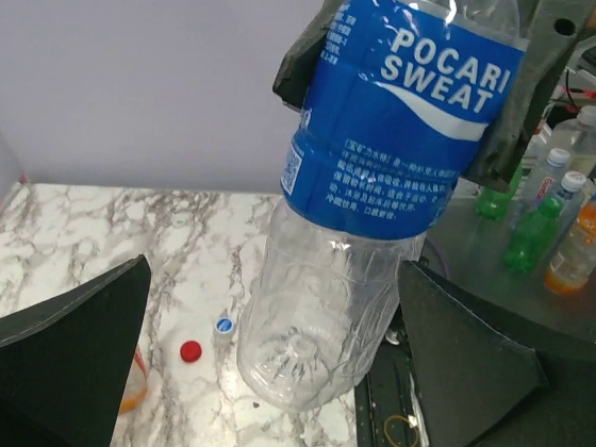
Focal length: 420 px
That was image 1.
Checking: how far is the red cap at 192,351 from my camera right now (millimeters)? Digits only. 639
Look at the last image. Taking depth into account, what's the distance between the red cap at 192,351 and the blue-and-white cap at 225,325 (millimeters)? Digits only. 64
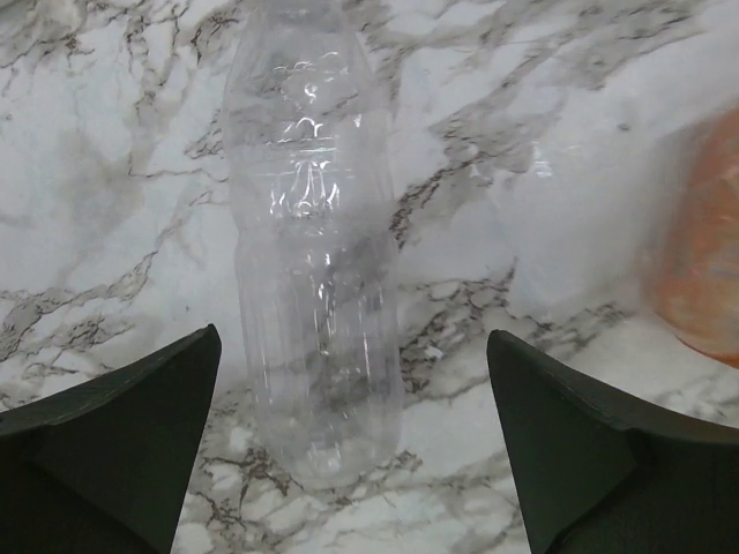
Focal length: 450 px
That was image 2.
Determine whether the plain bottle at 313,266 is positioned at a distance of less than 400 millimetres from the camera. Yep.
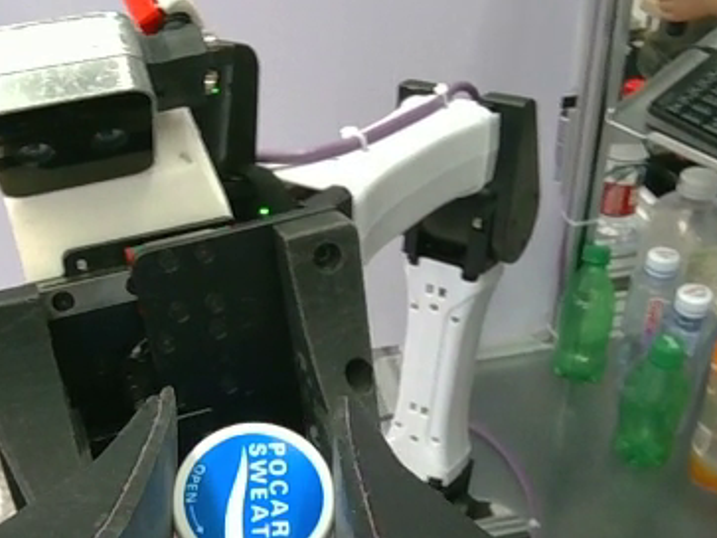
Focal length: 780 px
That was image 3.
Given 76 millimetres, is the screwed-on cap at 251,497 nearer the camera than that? Nope.
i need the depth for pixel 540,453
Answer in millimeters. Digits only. 864
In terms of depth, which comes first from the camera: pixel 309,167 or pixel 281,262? pixel 281,262
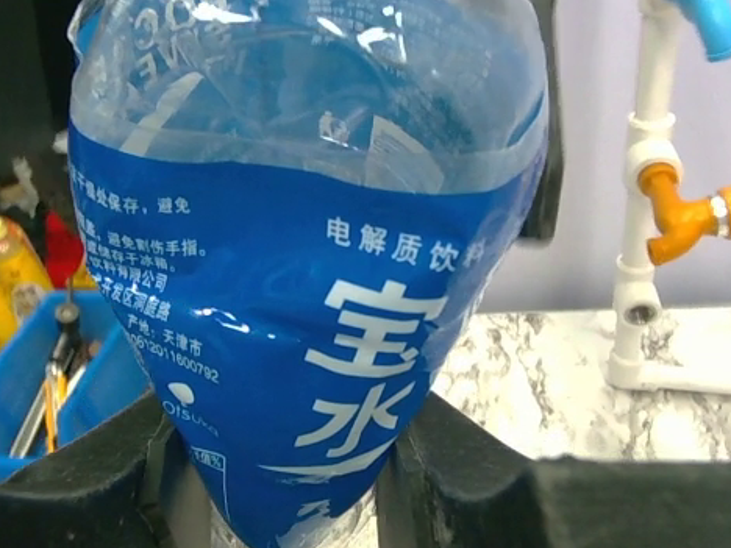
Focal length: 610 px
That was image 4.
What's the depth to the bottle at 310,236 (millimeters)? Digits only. 68
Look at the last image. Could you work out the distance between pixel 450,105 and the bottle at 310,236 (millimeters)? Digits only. 21
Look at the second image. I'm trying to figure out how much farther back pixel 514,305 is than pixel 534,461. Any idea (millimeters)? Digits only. 102
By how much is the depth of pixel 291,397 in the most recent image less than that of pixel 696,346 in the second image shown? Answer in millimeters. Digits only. 86
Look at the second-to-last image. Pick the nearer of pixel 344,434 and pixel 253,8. pixel 344,434
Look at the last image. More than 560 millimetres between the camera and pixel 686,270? Yep.
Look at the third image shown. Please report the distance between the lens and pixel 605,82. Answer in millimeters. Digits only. 816
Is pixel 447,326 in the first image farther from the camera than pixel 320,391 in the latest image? Yep.
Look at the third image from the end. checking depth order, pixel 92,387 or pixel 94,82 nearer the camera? pixel 92,387
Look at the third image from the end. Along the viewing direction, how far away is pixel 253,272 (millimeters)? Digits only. 223
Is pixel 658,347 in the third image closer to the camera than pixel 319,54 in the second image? Nope.
